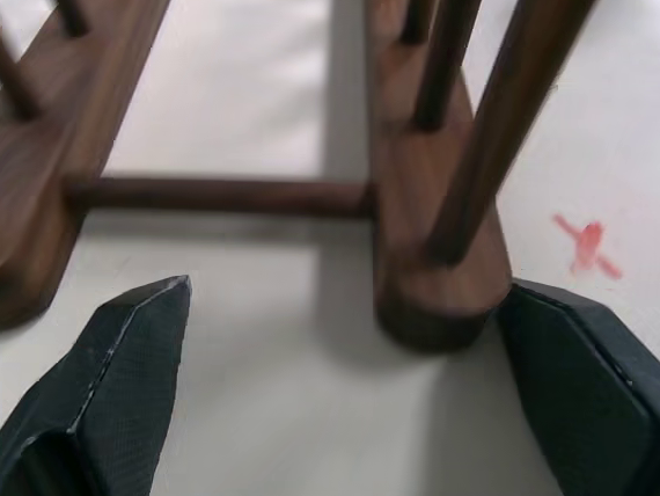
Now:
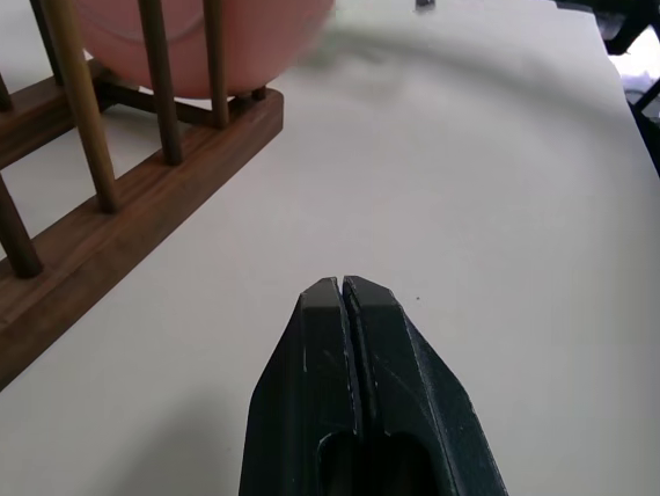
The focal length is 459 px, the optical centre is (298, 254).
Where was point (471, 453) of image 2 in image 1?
on the gripper
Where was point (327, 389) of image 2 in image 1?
on the gripper
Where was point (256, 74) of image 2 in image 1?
out of view
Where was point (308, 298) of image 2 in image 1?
on the gripper
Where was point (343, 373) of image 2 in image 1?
on the gripper
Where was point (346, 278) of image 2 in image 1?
on the gripper
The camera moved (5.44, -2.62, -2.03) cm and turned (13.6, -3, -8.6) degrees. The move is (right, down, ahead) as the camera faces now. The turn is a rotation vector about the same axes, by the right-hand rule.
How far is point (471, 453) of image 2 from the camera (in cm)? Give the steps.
Match in image 1: it moves with the camera, so can't triangulate
Estimated depth ≈ 5.8 cm
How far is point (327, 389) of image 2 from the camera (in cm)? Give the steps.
Match in image 1: it moves with the camera, so can't triangulate
Estimated depth ≈ 6.3 cm
